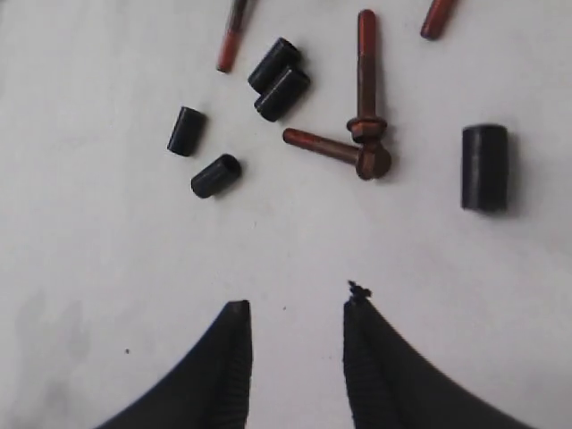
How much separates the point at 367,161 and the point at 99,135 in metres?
0.315

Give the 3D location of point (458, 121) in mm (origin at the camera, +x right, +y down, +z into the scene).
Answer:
(82, -36, 214)

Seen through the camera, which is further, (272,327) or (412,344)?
(272,327)

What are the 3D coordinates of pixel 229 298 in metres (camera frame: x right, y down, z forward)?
(-0.040, 0.067, 0.287)

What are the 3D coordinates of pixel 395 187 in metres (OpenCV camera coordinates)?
(0.055, -0.005, 0.228)

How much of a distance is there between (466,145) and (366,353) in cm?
13.8

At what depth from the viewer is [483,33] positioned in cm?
21.4

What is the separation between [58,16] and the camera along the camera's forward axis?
55.4cm

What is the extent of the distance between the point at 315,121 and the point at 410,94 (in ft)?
0.200

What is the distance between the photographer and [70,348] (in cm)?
39.9

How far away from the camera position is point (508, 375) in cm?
18.3

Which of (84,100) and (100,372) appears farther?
(84,100)

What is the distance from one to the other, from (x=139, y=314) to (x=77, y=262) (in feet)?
0.382

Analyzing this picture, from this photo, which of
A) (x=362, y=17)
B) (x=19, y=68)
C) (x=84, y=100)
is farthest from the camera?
(x=19, y=68)

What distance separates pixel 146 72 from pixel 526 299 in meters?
0.353

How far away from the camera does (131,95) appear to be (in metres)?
0.410

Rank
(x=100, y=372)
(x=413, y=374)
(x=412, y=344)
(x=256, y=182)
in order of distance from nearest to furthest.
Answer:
(x=413, y=374), (x=412, y=344), (x=256, y=182), (x=100, y=372)

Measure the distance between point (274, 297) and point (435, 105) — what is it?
141mm

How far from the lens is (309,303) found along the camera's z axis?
24.8 centimetres

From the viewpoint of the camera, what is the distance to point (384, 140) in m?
0.237

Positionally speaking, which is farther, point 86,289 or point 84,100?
point 84,100

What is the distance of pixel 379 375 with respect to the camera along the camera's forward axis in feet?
0.261

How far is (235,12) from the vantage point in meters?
0.317
